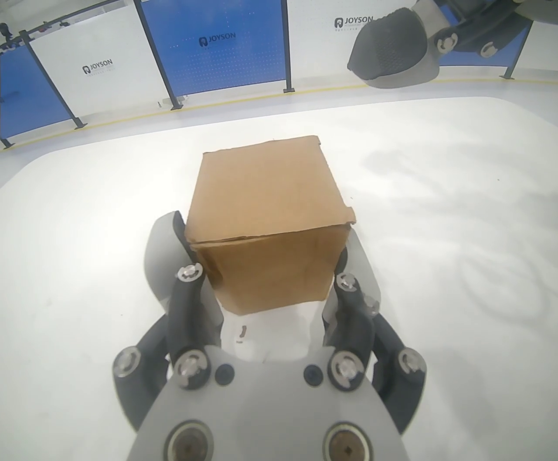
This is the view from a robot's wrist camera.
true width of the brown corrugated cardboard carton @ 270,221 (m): 0.075
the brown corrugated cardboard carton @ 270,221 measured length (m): 0.109
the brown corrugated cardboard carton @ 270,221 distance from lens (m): 0.096
